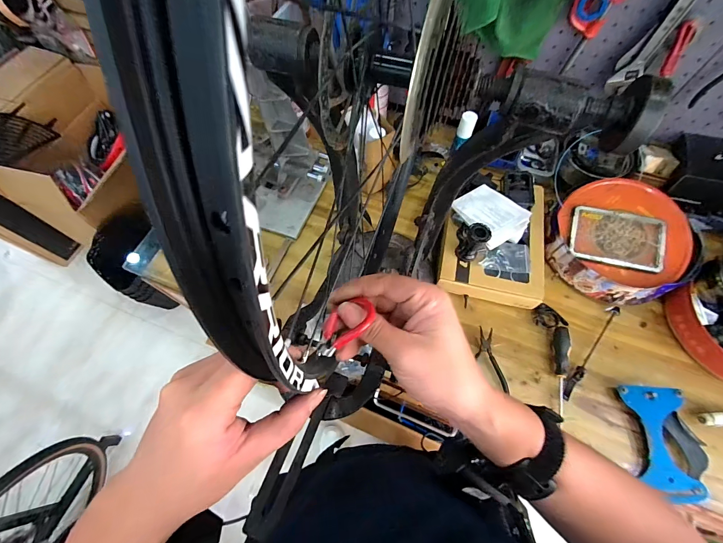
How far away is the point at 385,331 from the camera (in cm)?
23.4

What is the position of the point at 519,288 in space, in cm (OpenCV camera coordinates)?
(34.8, 3.7, 70.0)

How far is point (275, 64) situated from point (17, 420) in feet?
6.997

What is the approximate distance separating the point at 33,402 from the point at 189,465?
2.098 m

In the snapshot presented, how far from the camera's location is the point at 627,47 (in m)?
0.653

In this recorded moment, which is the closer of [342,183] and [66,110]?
[342,183]

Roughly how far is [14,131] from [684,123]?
2290mm

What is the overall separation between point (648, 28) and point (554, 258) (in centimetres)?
46.5

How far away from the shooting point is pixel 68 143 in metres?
1.447

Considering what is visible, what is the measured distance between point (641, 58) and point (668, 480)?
0.820m

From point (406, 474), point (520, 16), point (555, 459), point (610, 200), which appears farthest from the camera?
point (610, 200)

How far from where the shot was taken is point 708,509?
584 millimetres

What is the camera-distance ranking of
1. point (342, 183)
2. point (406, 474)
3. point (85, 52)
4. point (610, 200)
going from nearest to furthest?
1. point (406, 474)
2. point (342, 183)
3. point (610, 200)
4. point (85, 52)

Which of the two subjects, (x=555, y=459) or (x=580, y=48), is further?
(x=580, y=48)

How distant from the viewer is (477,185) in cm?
78.3

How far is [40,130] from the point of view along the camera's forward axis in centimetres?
136.1

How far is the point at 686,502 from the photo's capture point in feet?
1.938

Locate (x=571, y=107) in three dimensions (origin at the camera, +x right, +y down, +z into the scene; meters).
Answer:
(0.167, -0.130, 0.253)

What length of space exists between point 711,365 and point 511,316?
408 mm

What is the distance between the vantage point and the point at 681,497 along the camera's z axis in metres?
0.592

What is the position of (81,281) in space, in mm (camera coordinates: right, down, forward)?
(-1544, 57, 1744)

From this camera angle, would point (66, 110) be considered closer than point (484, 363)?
No

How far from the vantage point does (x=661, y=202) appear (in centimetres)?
70.6
